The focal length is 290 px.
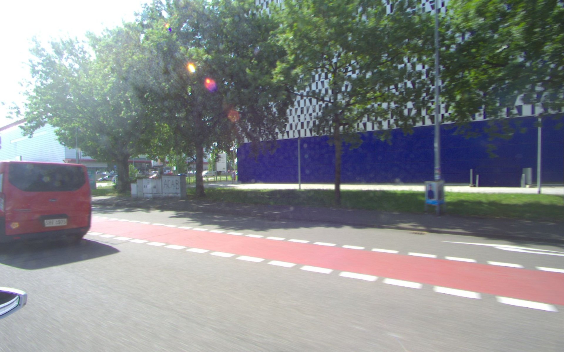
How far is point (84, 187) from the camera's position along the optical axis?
23.2ft

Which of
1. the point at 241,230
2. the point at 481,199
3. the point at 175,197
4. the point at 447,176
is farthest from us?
the point at 447,176

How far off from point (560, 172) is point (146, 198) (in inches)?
1166

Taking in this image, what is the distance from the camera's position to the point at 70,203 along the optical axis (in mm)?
6767

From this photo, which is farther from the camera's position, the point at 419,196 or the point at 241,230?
the point at 419,196

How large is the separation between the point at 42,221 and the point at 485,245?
1019cm

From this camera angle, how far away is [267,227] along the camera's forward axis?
31.4 feet

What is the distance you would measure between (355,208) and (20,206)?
1150cm

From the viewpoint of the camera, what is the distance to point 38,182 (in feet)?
24.5

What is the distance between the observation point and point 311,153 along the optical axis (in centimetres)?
3055

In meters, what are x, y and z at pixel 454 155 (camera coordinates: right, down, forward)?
(14.04, -2.00, 23.54)

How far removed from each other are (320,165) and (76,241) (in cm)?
2480

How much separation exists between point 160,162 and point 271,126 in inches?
1400

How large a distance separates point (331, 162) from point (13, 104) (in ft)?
87.3

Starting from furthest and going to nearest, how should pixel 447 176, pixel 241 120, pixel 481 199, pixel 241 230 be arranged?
pixel 447 176 > pixel 241 120 > pixel 481 199 > pixel 241 230

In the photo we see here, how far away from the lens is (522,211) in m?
10.9

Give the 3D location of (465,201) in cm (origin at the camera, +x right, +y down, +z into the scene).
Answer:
(913, 98, 1439)

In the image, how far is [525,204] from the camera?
12.7 meters

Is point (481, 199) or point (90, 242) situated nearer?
point (90, 242)

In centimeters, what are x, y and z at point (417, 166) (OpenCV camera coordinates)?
(1176, -125, 2501)

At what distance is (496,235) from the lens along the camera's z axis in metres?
7.79

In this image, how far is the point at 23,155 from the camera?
204ft

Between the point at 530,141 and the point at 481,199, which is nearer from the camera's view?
the point at 481,199
